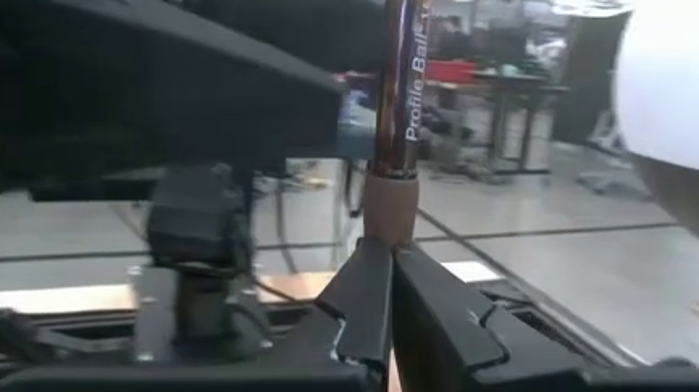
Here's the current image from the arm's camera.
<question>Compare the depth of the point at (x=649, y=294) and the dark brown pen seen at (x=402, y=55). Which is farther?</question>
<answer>the point at (x=649, y=294)</answer>
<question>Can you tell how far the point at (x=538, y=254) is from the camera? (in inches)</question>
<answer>125.3 in</answer>
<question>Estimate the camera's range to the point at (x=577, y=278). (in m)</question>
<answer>2.897 m</answer>
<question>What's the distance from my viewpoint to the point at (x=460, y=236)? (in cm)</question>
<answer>332.0 cm</answer>
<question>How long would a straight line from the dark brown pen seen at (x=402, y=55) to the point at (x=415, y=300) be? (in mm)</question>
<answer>49 mm</answer>
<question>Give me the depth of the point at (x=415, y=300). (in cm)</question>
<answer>8.1 cm</answer>
